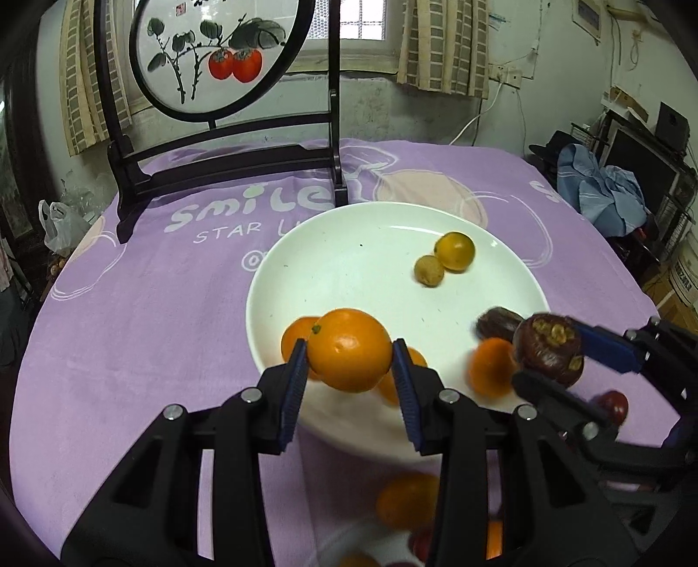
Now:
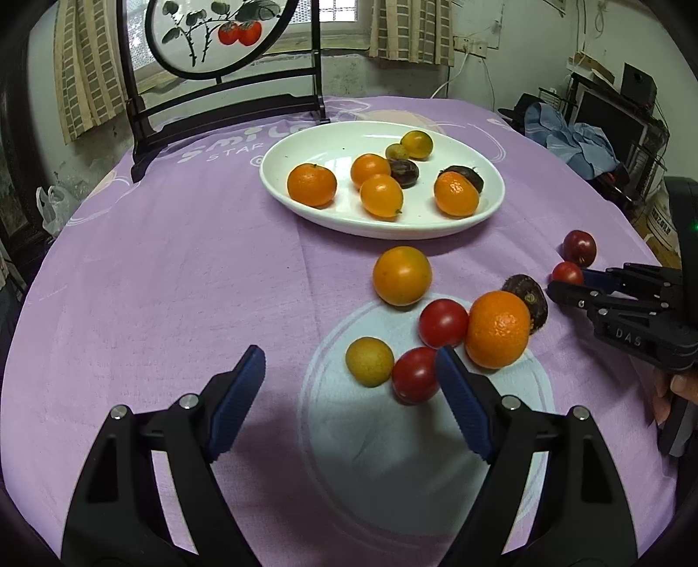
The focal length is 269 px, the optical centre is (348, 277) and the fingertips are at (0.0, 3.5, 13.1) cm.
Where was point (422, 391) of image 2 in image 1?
out of view
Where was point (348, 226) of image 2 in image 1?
[356, 450]
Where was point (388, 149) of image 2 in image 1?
[418, 265]
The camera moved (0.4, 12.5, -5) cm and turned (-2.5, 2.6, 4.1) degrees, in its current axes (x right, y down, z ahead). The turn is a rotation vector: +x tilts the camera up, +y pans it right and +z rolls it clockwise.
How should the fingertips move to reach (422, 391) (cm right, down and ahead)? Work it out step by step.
Same point in image 1: out of view, so can't triangulate
Depth by eye ≈ 12.1 cm
Right of the camera ≈ 3.6 cm
Down from the camera ≈ 5.7 cm
From the fingertips = (right, down, depth) - fingertips = (3.6, 5.7, 12.1) - (0.0, 3.5, 13.1) = (3.6, 2.2, -1.0) cm
Between the fingers? no
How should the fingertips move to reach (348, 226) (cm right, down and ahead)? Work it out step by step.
Same point in image 1: (356, 450)
Lens distortion: too large to triangulate
Depth by eye ≈ 18.5 cm
Right of the camera = (x - centre x) × depth / focal length = (348 - 348) × 18.5 / 269 = 0.0 cm
Down from the camera = (y - centre y) × depth / focal length = (226 - 277) × 18.5 / 269 = -3.5 cm
From the fingertips = (right, down, depth) - fingertips = (0.0, -3.5, 18.5) - (0.0, 3.5, 13.1) = (0.0, -7.0, 5.4) cm
Between the fingers? no
